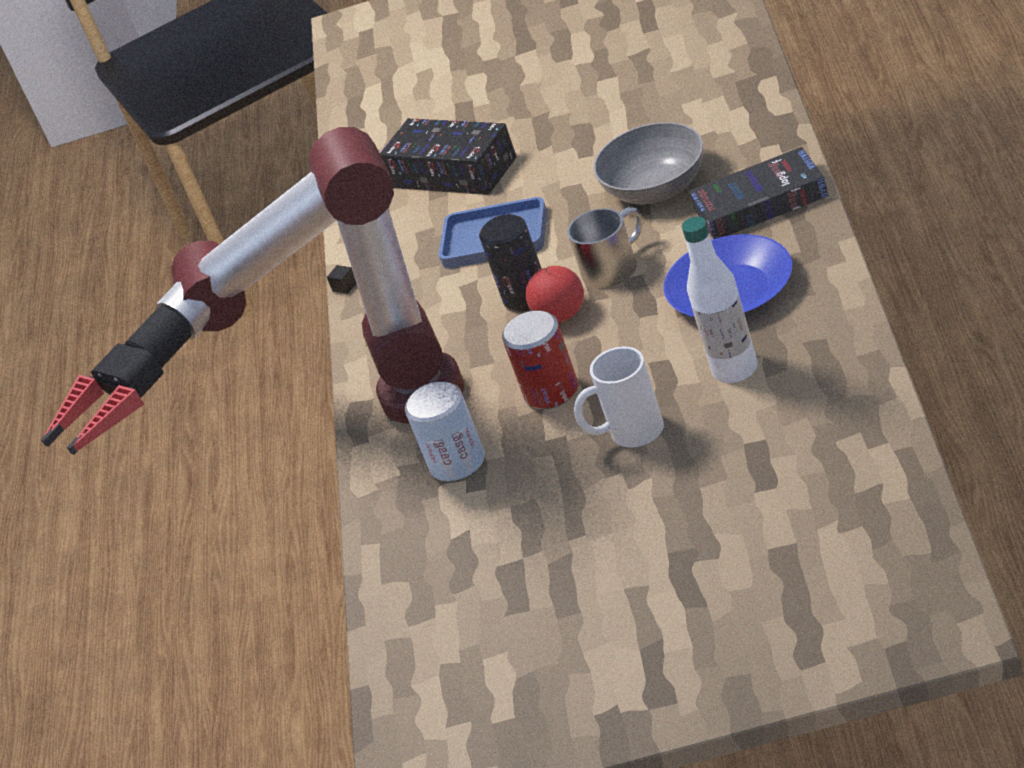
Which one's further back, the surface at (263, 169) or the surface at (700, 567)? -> the surface at (263, 169)
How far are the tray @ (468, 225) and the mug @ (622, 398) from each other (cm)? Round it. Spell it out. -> sixty centimetres
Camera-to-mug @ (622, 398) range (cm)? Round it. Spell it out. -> two hundred seventy-three centimetres
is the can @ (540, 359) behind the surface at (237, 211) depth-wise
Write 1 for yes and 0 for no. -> 0
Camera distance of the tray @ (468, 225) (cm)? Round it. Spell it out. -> three hundred twenty-five centimetres
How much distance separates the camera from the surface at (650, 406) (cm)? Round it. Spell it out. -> two hundred seventy-six centimetres
